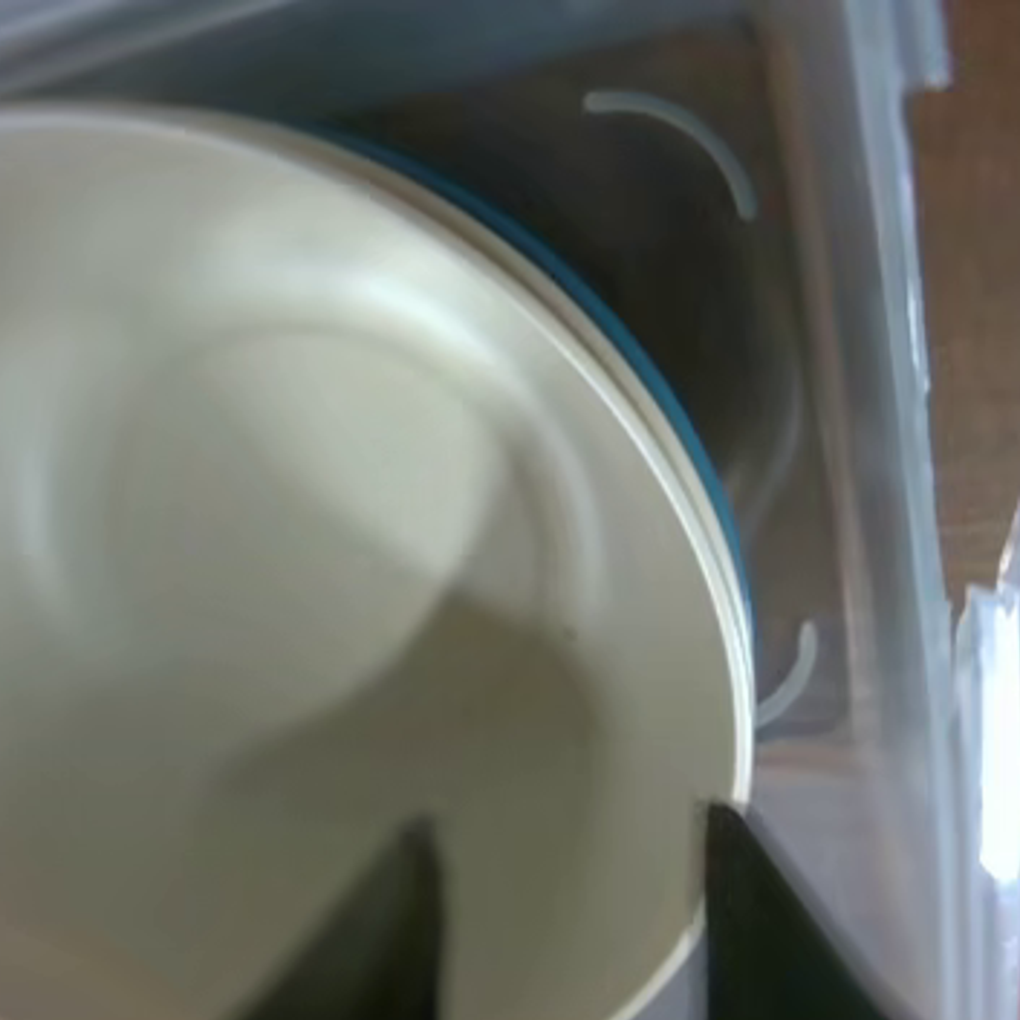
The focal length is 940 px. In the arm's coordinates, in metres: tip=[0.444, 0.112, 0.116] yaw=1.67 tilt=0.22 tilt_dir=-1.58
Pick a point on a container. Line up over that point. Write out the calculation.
Container: at (764, 293)
Where the gripper would land: (671, 457)
Gap right in the picture ~ 0.017 m
Gap up in the picture ~ 0.037 m
Picture right, in the arm's axes = (cos(yaw), sin(yaw)) = (cos(1.67), sin(1.67)) = (-0.099, 0.995)
Picture up, in the arm's axes = (-sin(yaw), cos(yaw)) = (-0.995, -0.099)
Move = gap right * picture right + gap up * picture up = 0.017 * (-0.099, 0.995) + 0.037 * (-0.995, -0.099) = (-0.038, 0.013) m
New position = tip + move = (0.444, 0.112) + (-0.038, 0.013) = (0.406, 0.125) m
Distance to move = sqrt((-0.038)**2 + 0.013**2) = 0.040 m
Lined up before moving (within 0.02 m)? 0.040 >= 0.02, so no
